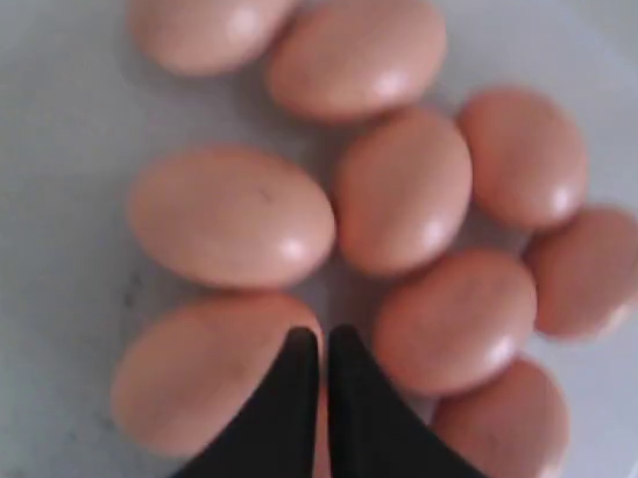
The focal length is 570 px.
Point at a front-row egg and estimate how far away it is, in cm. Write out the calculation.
Position in the image: (402, 180)
Edges: (402, 112), (402, 272)
Size in pixels = 272 - 112 = 160 px
Physical size ~ 4.9 cm
Depth = focal length * physical size / size in pixels = 570 * 4.9 / 160 = 17.5 cm
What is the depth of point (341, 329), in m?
0.117
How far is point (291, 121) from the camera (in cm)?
19.9
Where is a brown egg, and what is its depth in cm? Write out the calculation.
Position in the image: (229, 215)
Edges: (129, 216), (333, 216)
Size in pixels = 333 - 129 = 204 px
Physical size ~ 5.5 cm
Depth = focal length * physical size / size in pixels = 570 * 5.5 / 204 = 15.4 cm
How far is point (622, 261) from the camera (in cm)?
18.4
